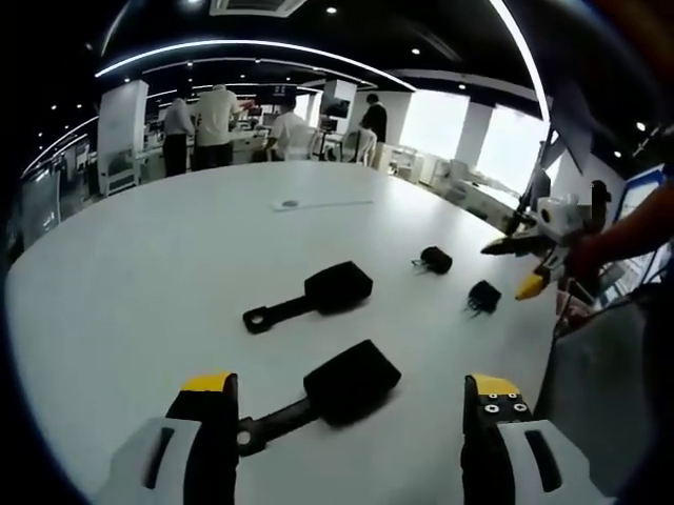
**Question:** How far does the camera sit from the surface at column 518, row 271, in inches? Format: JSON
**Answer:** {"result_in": 18.6}

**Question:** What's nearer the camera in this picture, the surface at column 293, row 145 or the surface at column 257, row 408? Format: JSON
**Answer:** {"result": "surface at column 257, row 408"}

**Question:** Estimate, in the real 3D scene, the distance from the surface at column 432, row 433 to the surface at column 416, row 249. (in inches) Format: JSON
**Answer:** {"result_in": 13.9}

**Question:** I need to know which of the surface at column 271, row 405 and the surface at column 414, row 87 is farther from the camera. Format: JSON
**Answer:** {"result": "surface at column 414, row 87"}

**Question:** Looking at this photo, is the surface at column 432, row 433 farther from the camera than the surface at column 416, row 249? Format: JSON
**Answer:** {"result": false}

